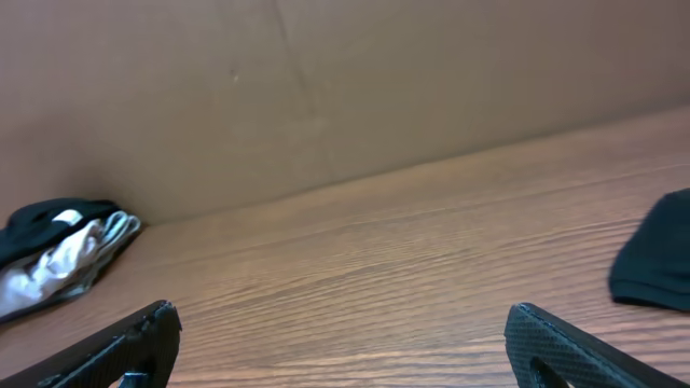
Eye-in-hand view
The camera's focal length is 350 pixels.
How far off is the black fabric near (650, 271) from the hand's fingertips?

31.8 cm

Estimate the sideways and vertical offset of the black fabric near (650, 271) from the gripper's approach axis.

right: 25.2 cm / down: 10.5 cm

